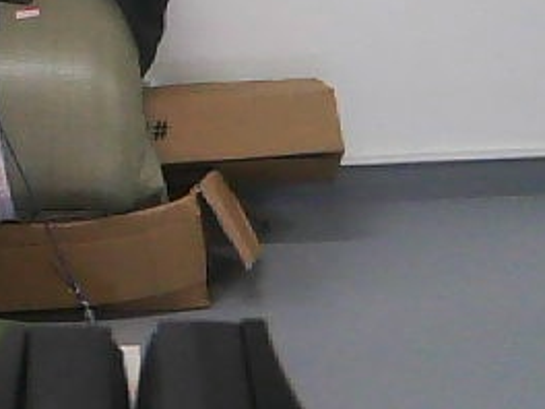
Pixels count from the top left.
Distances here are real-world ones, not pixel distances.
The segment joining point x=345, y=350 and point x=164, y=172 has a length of 1.9 ft.
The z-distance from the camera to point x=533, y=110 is 8.8 ft.
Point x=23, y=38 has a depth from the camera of 6.6 ft.
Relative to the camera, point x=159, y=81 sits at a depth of 8.3 ft.
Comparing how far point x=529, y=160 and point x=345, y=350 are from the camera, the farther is point x=529, y=160.
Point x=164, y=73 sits 8.3 ft from the camera.
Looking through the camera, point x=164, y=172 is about 7.6 ft away.
